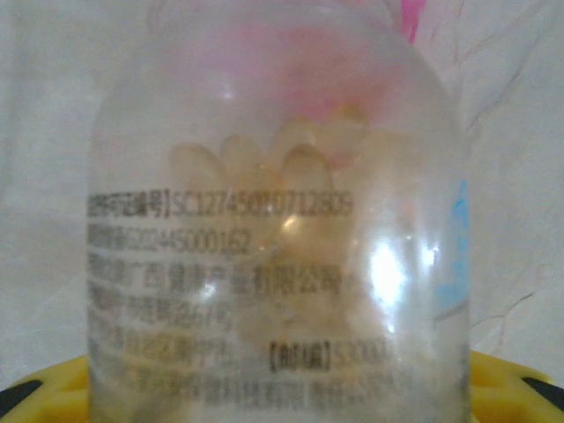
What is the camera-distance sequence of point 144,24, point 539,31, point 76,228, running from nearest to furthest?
point 539,31 → point 144,24 → point 76,228

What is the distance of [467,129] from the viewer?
0.106 metres

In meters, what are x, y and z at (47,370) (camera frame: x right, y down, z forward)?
(-0.044, 0.030, 0.066)

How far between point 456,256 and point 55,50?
0.178 metres

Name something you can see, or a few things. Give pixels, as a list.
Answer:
- clear pill bottle [274,239]

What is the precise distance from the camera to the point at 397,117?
11.1 centimetres

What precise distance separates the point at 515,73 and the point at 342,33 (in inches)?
2.10

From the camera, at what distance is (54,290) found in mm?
167

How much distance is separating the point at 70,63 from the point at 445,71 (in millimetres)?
147

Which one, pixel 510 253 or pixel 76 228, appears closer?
pixel 510 253

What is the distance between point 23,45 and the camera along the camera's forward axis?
0.152m

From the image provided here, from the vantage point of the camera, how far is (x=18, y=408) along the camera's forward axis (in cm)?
5.4

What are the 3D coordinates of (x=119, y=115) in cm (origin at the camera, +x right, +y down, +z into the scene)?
(-6.4, -3.9, 13.9)

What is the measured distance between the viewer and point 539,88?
0.100m

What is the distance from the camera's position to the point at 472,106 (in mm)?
105

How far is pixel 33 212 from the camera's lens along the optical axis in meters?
0.164

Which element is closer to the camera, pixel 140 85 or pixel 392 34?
pixel 392 34

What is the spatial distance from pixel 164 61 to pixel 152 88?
0.011 metres
